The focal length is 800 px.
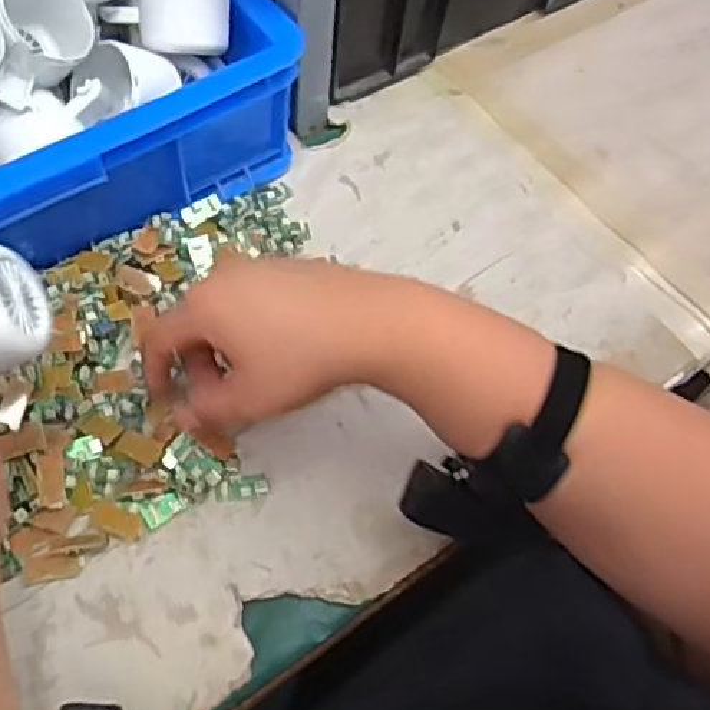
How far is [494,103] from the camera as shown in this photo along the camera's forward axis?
662 mm

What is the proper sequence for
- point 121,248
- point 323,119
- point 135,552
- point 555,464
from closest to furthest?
1. point 555,464
2. point 135,552
3. point 121,248
4. point 323,119

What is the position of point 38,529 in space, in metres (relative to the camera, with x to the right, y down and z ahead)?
(-0.181, 0.099, 0.456)

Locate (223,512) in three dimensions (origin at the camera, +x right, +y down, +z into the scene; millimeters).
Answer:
(-78, 93, 477)

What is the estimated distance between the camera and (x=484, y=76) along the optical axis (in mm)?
677

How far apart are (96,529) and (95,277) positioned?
0.543 feet

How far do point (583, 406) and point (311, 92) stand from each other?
0.328m

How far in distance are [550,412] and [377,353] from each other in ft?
0.294

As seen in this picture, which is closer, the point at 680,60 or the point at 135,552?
the point at 135,552

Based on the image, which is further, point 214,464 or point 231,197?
point 231,197

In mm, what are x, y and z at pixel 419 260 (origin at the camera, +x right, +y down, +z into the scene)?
(46, -68, 575)

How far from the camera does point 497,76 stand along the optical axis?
0.680 m

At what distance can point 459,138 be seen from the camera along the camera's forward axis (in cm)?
63.9

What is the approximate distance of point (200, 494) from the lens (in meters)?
0.479

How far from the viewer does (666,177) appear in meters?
0.645

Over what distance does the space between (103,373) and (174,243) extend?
0.105 m

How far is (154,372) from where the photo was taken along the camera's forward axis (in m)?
0.445

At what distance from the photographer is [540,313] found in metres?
0.565

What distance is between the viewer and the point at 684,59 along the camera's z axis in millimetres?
714

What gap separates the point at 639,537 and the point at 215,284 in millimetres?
245

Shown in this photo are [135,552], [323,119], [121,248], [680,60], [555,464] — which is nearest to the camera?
[555,464]

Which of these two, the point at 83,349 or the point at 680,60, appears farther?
the point at 680,60

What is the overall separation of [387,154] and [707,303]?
10.19 inches
